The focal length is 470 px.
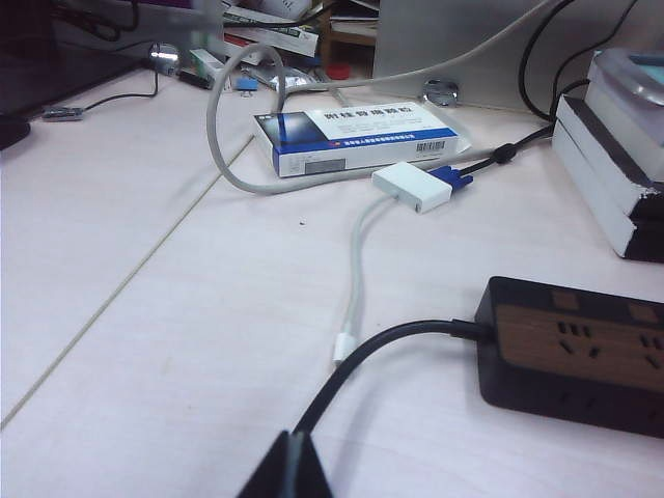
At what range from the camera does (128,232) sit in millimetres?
348

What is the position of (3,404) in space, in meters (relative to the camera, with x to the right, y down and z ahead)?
(-0.165, 0.075, 0.231)

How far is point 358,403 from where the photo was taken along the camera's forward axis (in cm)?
24.5

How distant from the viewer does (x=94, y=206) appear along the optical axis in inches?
14.60

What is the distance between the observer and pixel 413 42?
57.6 centimetres

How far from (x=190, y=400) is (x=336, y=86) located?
0.472 meters

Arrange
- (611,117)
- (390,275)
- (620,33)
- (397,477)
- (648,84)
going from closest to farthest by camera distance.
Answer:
(397,477) < (390,275) < (648,84) < (611,117) < (620,33)

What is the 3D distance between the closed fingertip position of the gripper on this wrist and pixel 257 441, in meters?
0.143

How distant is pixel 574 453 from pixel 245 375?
0.170 metres

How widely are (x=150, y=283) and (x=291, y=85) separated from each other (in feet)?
1.212

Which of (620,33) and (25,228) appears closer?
(25,228)

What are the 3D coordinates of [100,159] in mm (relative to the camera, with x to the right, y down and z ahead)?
(-219, -83, 432)

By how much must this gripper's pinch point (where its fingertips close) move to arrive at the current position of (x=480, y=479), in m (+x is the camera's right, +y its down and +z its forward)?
(0.073, 0.067, 0.122)

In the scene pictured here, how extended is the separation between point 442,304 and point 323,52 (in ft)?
1.582

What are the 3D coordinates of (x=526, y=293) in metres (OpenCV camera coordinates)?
(0.107, 0.025, 0.273)

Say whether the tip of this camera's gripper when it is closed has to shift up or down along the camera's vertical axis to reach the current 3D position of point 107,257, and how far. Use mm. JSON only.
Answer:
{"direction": "up", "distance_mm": 33}

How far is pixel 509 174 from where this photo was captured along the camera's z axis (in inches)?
18.20

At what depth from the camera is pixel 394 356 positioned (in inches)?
10.66

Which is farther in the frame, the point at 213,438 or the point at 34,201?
the point at 34,201

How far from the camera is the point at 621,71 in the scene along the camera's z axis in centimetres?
40.1

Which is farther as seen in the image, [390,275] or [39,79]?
[39,79]

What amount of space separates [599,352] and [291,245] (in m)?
0.208

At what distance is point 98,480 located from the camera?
0.674 feet

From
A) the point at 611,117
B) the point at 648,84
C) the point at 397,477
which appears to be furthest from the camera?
the point at 611,117

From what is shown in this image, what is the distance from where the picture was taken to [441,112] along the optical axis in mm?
575

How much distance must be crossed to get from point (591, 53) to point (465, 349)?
431 millimetres

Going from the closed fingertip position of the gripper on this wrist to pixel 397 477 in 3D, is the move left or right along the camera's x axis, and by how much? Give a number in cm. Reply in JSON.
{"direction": "right", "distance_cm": 3.5}
